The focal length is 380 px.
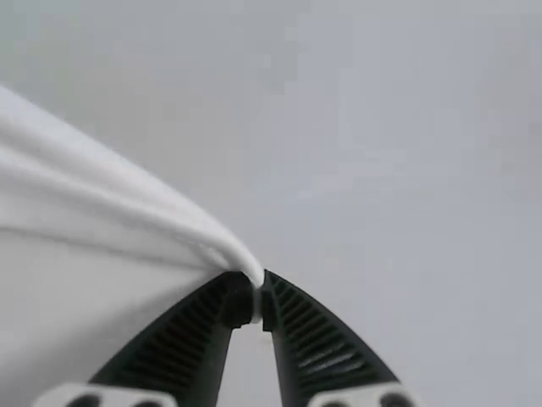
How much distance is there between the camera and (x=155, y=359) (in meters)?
0.09

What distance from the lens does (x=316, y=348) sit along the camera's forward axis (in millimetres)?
91

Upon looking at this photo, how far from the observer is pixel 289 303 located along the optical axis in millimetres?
107

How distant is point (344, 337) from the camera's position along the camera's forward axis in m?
0.09

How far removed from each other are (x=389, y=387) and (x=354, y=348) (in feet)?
0.05

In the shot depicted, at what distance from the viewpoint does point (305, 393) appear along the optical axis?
8.1 centimetres

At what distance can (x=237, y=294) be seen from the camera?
0.12 metres

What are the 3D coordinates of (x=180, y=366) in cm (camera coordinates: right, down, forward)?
(-2.2, 3.6, 8.5)

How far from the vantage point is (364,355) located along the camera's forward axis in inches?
3.45

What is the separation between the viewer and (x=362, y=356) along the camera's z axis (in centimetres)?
8.8

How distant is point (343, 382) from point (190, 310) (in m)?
0.04

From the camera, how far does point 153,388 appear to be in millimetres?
78

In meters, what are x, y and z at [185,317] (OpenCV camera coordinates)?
(-0.024, 0.029, 0.100)

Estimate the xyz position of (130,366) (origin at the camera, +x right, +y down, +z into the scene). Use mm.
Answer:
(-32, 35, 82)
